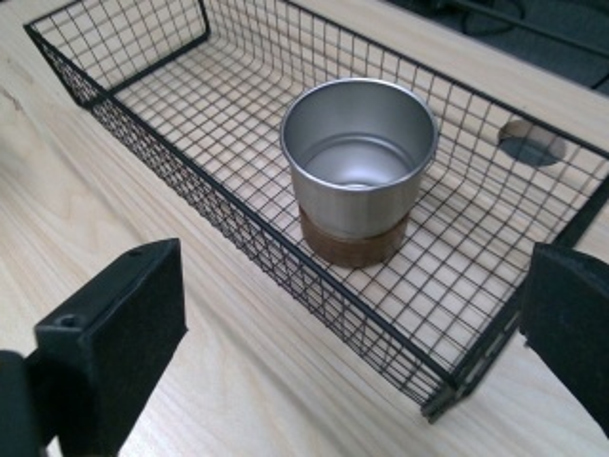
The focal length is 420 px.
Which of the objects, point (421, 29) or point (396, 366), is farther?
point (421, 29)

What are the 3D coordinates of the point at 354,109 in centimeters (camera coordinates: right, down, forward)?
(2.9, -6.8, 23.7)

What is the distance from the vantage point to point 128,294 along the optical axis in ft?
0.22

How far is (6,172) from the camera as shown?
1.082ft

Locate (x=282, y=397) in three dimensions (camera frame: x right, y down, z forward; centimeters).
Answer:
(-1.2, 9.0, 22.2)

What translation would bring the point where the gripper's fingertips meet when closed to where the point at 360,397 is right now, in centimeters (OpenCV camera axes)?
(1.9, 8.3, 10.6)

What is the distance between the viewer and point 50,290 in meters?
0.27

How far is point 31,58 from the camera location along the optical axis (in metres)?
0.42

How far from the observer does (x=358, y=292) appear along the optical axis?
24.9cm

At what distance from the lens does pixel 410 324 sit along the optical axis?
237 millimetres

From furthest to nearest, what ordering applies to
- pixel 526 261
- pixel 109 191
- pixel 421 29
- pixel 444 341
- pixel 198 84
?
pixel 421 29
pixel 198 84
pixel 109 191
pixel 526 261
pixel 444 341

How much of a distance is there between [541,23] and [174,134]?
5.752ft

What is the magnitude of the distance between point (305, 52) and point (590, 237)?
0.28 m

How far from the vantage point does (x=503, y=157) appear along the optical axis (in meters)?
0.30

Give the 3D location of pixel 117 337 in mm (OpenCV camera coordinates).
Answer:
(-29, 17, 64)

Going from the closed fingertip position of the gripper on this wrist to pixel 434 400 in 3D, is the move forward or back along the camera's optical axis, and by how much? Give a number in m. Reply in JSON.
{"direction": "forward", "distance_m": 0.066}

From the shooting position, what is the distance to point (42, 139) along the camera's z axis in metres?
0.35

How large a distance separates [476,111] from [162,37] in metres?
0.31

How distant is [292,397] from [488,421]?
0.10 meters

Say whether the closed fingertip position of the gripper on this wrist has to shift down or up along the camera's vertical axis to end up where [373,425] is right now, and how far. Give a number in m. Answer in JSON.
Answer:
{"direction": "down", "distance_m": 0.094}

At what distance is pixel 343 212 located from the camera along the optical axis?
0.670 feet

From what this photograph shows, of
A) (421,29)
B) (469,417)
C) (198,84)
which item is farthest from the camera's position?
(421,29)

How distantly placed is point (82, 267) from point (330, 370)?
0.578ft

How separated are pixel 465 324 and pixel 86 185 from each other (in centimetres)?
28.4

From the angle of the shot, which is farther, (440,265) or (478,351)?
(440,265)

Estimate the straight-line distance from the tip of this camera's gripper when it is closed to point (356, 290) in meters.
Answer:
0.14
